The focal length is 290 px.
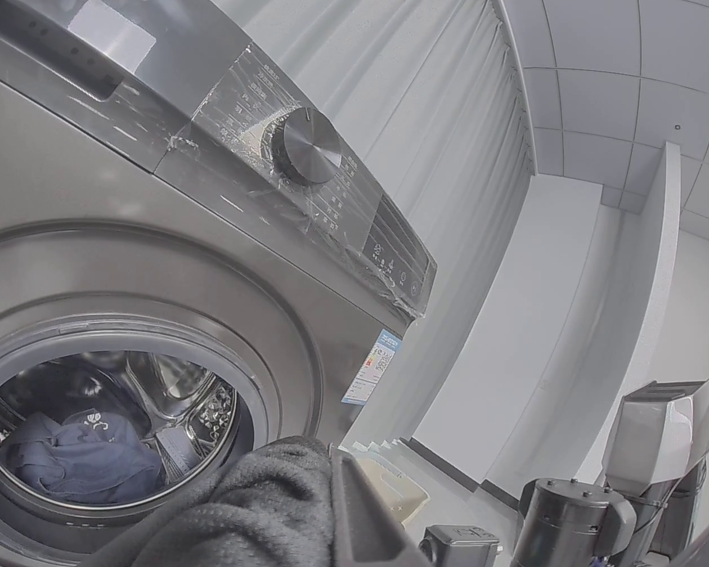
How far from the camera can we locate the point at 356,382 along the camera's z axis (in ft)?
1.23

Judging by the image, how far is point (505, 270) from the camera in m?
2.51

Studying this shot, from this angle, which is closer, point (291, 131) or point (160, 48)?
point (160, 48)

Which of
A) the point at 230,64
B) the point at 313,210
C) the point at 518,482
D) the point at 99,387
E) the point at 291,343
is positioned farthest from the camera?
the point at 518,482

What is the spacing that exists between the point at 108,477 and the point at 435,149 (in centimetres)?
154.8

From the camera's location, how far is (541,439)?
195.7 centimetres

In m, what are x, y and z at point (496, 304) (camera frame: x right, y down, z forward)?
(1.240, 0.169, 2.445)

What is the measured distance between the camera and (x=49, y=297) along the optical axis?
125 mm

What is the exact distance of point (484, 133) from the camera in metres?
1.65

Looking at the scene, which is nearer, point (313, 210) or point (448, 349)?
point (313, 210)

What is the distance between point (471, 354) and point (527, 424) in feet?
2.44

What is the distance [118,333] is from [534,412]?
2.69m

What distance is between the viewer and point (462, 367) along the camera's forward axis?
7.765 feet

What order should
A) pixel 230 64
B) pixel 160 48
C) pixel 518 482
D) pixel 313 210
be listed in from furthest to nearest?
1. pixel 518 482
2. pixel 313 210
3. pixel 230 64
4. pixel 160 48

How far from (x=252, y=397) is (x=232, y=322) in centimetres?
8.5

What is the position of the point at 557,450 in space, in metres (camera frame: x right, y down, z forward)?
(1.637, 1.272, 1.867)

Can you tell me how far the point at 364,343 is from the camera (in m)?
0.36

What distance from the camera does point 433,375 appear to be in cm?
215.5

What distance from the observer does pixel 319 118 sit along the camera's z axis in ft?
0.69

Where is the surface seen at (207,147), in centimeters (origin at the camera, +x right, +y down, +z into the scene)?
(-9.1, -8.8, 16.1)

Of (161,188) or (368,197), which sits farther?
(368,197)

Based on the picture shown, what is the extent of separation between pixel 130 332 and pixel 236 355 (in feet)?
0.32

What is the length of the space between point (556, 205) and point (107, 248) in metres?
3.24
